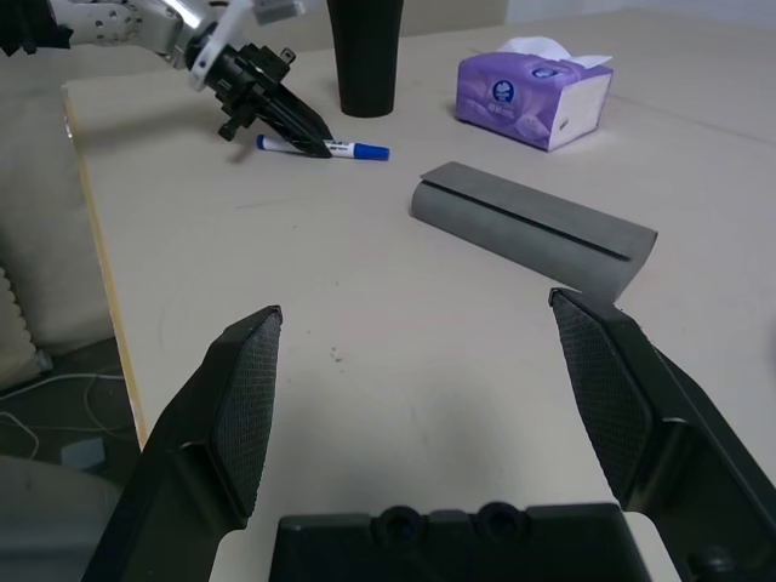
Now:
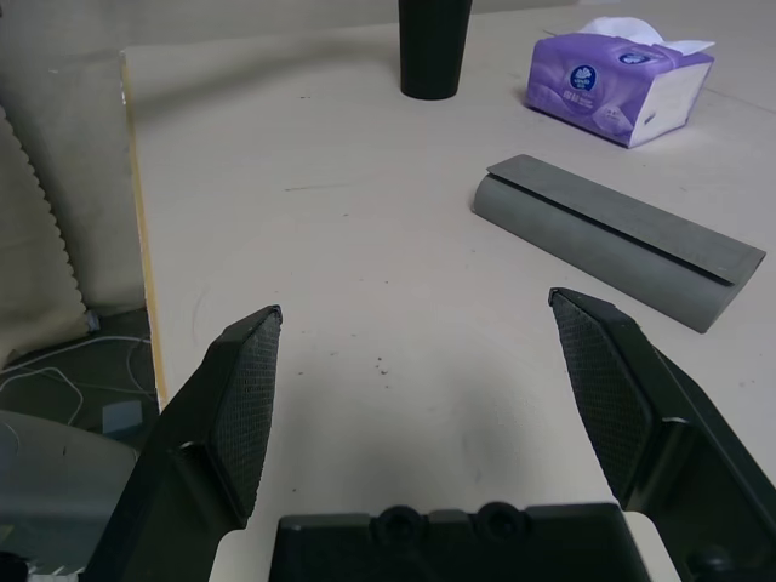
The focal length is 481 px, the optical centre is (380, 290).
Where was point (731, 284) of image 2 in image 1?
[629, 259]
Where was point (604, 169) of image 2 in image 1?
[527, 171]
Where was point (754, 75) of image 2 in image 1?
[654, 83]
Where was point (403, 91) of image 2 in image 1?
[343, 111]
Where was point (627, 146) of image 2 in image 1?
[547, 149]
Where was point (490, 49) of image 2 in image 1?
[422, 68]
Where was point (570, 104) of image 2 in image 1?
[495, 115]
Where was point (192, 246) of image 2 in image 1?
[152, 265]
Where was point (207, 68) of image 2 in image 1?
[152, 99]
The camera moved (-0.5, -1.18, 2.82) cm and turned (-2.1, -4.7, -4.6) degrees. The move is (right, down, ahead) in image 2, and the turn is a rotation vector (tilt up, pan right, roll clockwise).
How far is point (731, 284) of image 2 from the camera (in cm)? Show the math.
In image 1: (629, 259)
Lens distortion: small
Without the rotation = (629, 259) rotated by (2.1, 4.7, 4.6) degrees = (685, 262)
Parallax in x = 685 - 731 = -46 px
Pixels from centre = 685 - 380 = 305 px
Depth = (focal length * move right - pixels from centre * move ahead) / parallax = (481 * (-0.5) - 305 * 2.82) / (-46) = (-240.5 - 860.1) / (-46) = -1100.6 / (-46) = 23.9 cm
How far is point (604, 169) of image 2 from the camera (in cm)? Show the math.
In image 1: (527, 171)
Lens distortion: small
Without the rotation = (527, 171) rotated by (2.1, 4.7, 4.6) degrees = (583, 163)
Parallax in x = 583 - 604 = -21 px
Pixels from centre = 583 - 380 = 203 px
Depth = (focal length * move right - pixels from centre * move ahead) / parallax = (481 * (-0.5) - 203 * 2.82) / (-21) = (-240.5 - 572.46) / (-21) = -812.96 / (-21) = 38.7 cm
